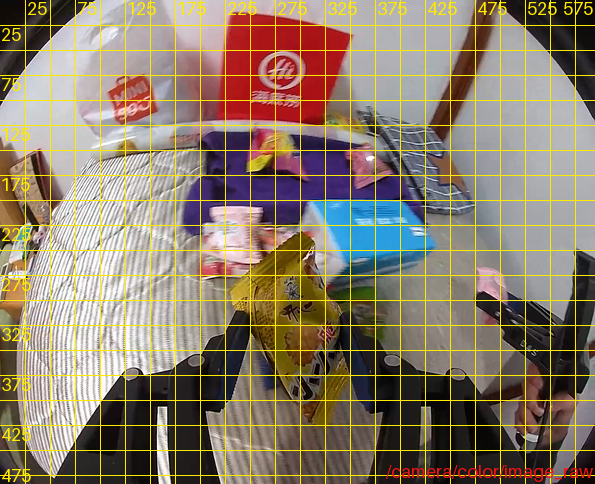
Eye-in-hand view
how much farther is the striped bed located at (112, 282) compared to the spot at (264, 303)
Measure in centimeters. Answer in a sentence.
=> I'd say 9.3 centimetres.
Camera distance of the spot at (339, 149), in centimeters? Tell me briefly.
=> 42.6 centimetres from the camera.
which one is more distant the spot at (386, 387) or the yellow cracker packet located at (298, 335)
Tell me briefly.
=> Farther: the yellow cracker packet located at (298, 335)
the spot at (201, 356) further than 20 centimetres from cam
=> no
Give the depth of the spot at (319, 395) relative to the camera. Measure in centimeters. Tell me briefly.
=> Around 8.8 centimetres.
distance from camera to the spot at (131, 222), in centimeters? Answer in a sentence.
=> It's 24.2 centimetres away.
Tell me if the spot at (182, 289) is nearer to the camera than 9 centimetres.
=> no
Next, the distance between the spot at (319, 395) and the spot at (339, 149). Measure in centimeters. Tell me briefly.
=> About 45.0 centimetres, straight-line.
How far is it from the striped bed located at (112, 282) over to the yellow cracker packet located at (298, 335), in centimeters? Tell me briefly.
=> About 22.1 centimetres apart.
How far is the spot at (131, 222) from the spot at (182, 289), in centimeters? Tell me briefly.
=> Approximately 13.2 centimetres.
